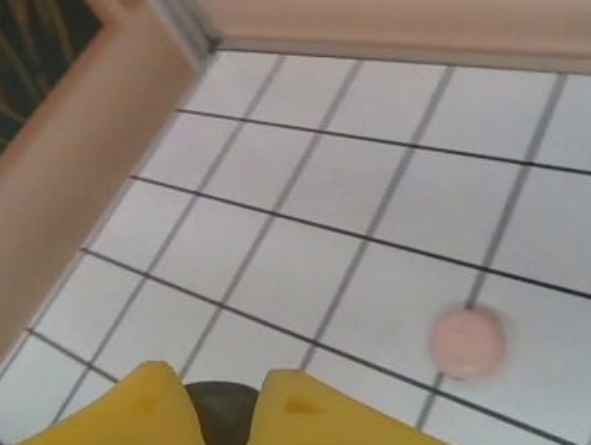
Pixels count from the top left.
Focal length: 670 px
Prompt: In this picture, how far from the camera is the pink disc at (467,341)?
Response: About 48.3 centimetres.

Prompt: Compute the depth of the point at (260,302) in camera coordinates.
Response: About 58.3 centimetres.

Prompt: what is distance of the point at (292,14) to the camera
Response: About 75.4 centimetres.

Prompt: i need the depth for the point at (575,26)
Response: About 58.8 centimetres.

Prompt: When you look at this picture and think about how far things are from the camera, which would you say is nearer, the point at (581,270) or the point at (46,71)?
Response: The point at (581,270).

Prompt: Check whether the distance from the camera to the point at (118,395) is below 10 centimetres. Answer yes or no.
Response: Yes.

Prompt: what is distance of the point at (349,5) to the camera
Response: About 69.6 centimetres.

